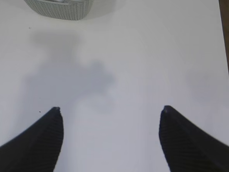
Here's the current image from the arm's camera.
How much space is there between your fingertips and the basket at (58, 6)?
296 millimetres in a straight line.
